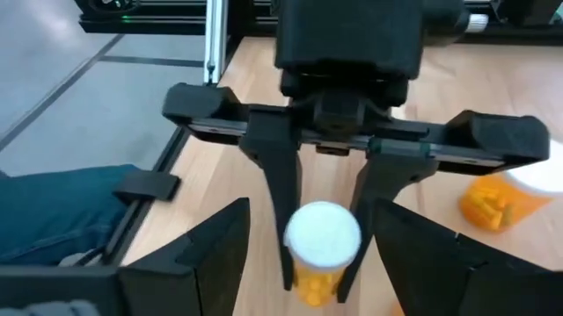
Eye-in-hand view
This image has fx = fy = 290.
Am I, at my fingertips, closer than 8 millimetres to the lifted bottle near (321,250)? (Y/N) N.
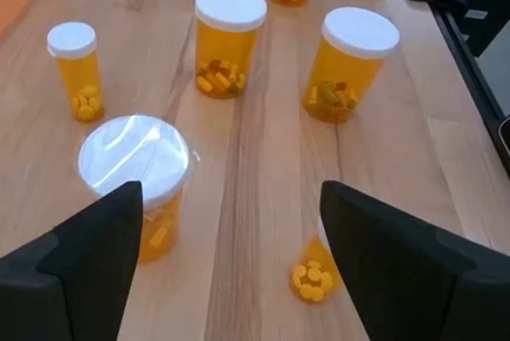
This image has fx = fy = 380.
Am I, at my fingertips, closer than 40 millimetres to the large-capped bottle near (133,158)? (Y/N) N.
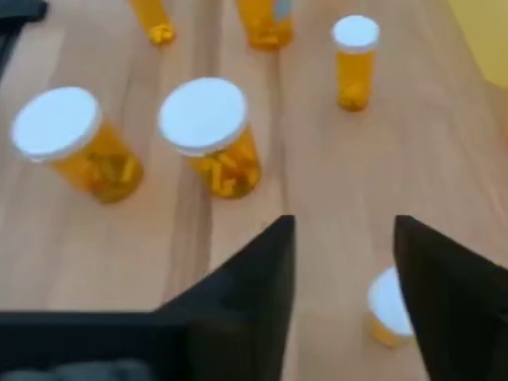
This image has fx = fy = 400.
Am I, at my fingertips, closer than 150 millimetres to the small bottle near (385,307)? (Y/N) Y.
